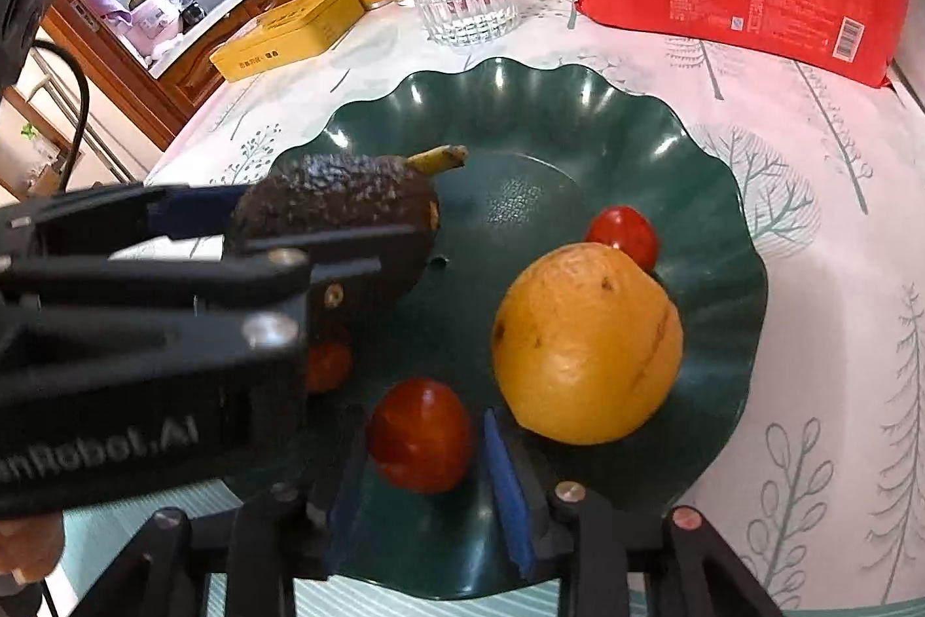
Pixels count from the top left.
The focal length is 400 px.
Q: To pick up the glossy red tomato at pixel <421, 438>, how wide is it across? Answer in metres. Number only.
A: 0.031
Q: How do the dark green scalloped plate and the smooth round yellow-orange fruit compare, which is closer to the camera?
A: smooth round yellow-orange fruit
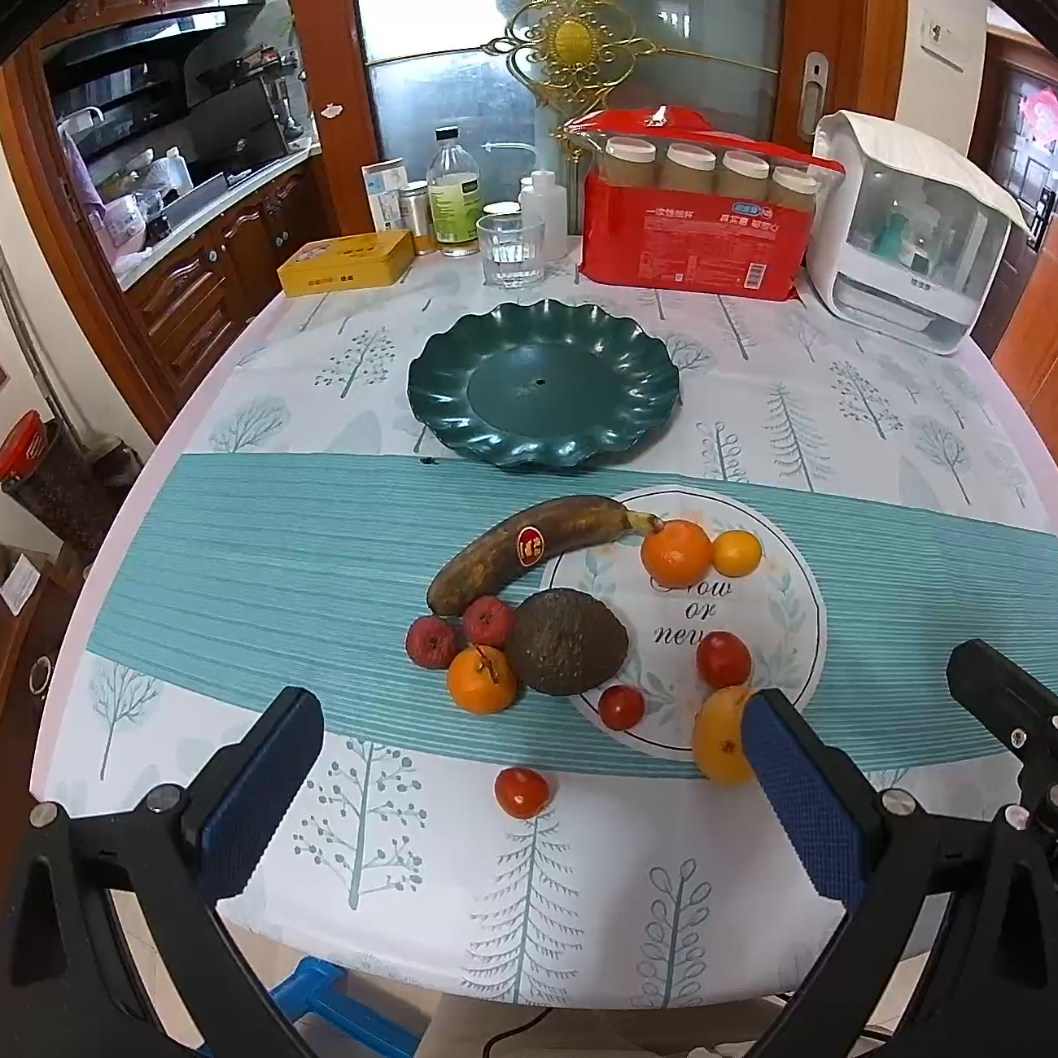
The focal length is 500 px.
Q: To pick up the avocado, how wide is it across? Answer in metres. Number only.
A: 0.067
Q: How do the green plate and the avocado compare, which is closer to the camera?
A: avocado
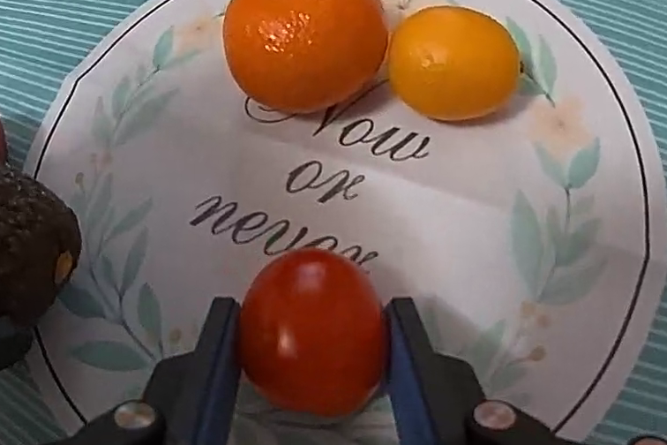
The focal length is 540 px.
Q: To pick up the smooth round yellow-orange fruit at pixel <453, 64>, how wide is it across? Answer in metres. Number only.
A: 0.035
Q: How do the smooth round yellow-orange fruit at pixel <453, 64> and the glossy red tomato at pixel <311, 347> compare, which is closer to the camera?
A: glossy red tomato
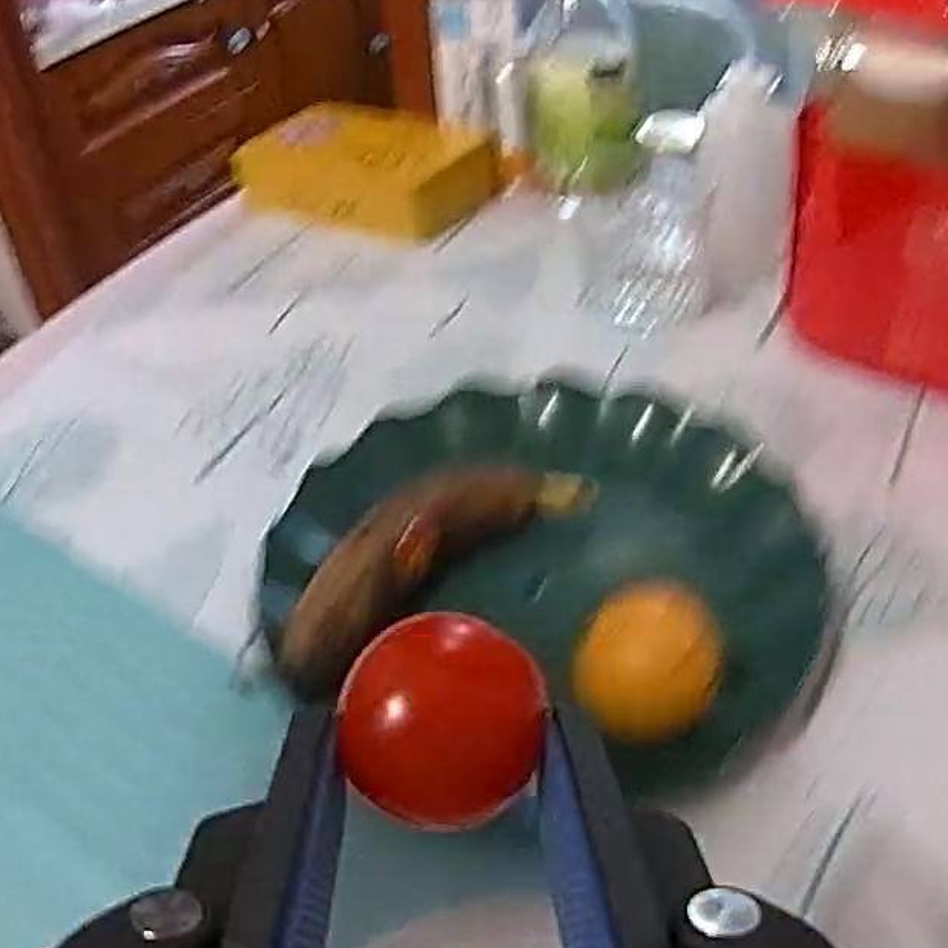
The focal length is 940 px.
Q: To pick up the tomato at pixel <439, 718>, how wide is it across? Answer in metres. Number only.
A: 0.026
Q: How do the green plate and the tomato at pixel <439, 718> compare, which is closer to the camera?
A: tomato
